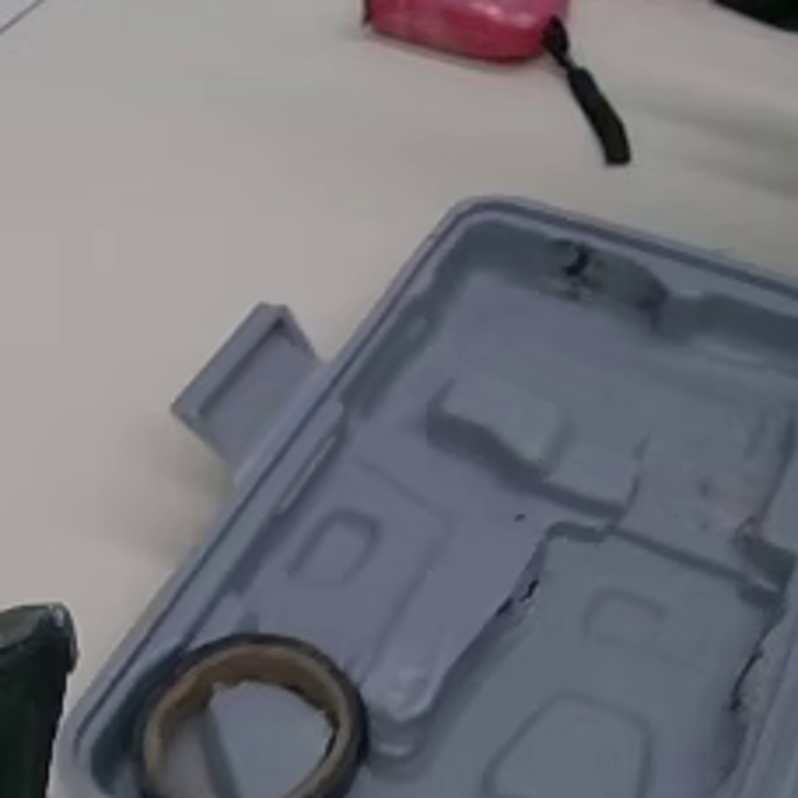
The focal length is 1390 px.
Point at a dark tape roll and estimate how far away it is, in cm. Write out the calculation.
Position in the image: (281, 663)
Edges: (134, 733), (365, 733)
Size in pixels = 365 - 134 = 231 px
True size ≈ 4.3 cm
Depth = focal length × true size / size in pixels = 1390 × 4.3 / 231 = 25.9 cm
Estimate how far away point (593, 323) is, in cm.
35.3
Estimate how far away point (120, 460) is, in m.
0.326
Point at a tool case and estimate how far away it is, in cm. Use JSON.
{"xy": [673, 575], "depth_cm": 29.7}
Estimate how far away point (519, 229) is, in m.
0.357
